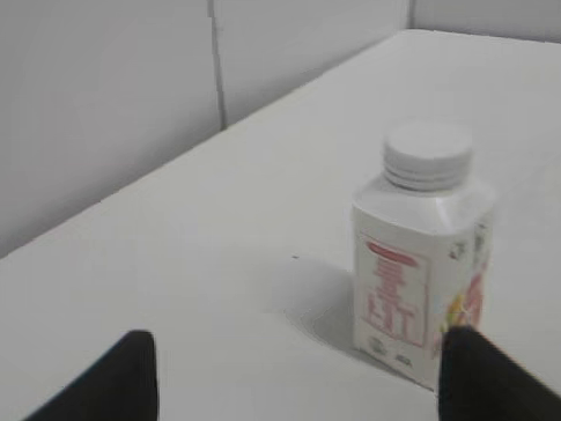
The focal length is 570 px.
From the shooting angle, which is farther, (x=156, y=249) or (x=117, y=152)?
(x=117, y=152)

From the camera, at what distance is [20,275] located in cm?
36.1

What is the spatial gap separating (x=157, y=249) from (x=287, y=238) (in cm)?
8.6

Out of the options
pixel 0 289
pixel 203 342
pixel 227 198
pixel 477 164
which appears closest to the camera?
pixel 203 342

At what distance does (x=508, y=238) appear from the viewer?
0.395 meters

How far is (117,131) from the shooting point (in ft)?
1.554

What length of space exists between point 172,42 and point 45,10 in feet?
0.424

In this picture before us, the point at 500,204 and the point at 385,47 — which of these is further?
the point at 385,47

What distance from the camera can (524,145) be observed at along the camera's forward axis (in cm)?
52.2

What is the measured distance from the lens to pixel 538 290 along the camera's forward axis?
0.345m

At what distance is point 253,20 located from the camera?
1.938ft

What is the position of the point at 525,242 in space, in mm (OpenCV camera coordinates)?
(168, 22, 392)

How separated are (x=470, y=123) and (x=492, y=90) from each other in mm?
97

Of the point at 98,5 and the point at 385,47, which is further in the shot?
the point at 385,47

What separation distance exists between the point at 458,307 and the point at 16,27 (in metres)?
0.335

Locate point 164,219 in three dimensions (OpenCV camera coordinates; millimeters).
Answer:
(-82, 6, 406)

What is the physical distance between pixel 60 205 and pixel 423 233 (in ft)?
1.019

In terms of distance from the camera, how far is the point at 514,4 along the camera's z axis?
771mm

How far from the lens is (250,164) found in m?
0.472

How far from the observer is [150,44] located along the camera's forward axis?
491 mm

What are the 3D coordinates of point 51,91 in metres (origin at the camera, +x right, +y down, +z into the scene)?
(-0.168, -0.087, 0.421)

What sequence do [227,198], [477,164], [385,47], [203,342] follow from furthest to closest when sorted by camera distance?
[385,47] > [477,164] > [227,198] > [203,342]

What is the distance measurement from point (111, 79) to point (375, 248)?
30.4 cm
